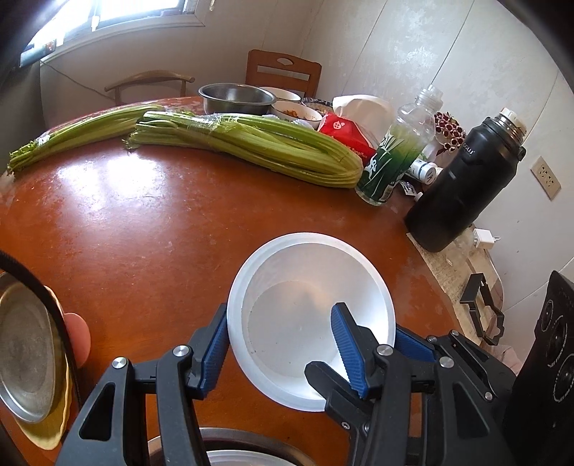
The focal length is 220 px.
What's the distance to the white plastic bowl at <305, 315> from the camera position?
The white plastic bowl at <305, 315> sits about 161 millimeters away.

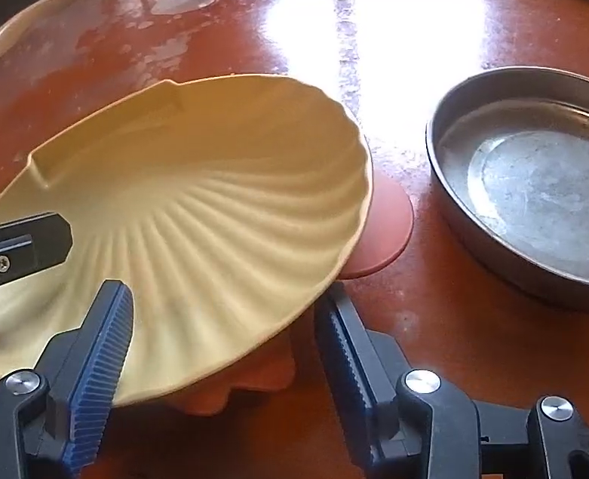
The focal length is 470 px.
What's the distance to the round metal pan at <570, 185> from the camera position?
The round metal pan at <570, 185> sits about 184 millimeters away.

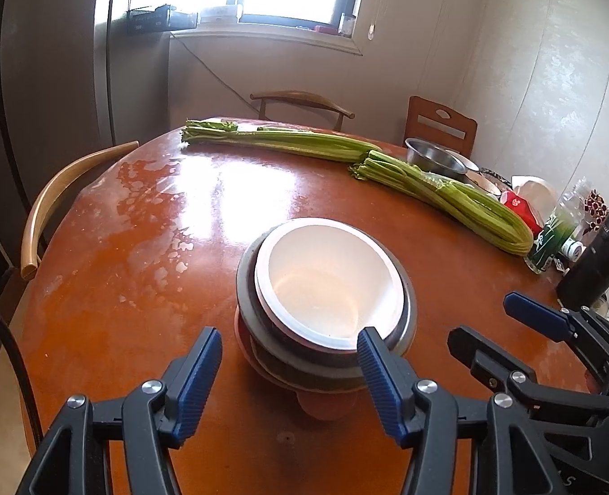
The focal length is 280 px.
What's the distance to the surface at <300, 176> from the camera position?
The surface at <300, 176> sits about 477 millimeters away.

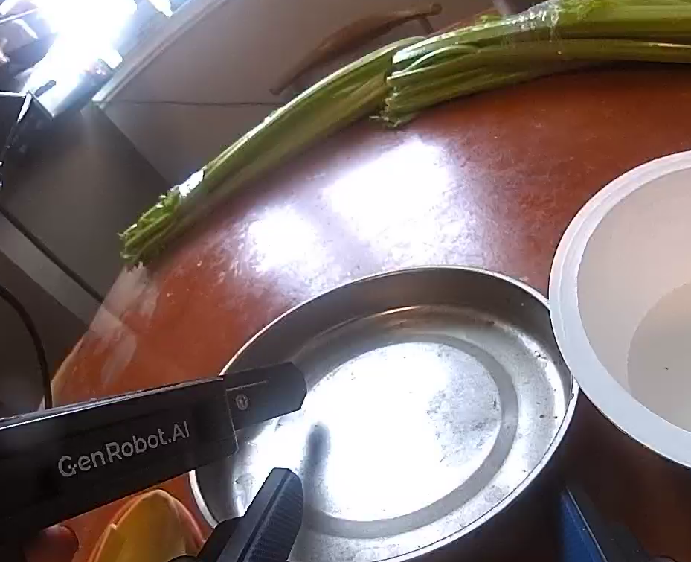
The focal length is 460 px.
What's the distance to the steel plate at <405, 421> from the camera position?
The steel plate at <405, 421> sits about 152 millimeters away.

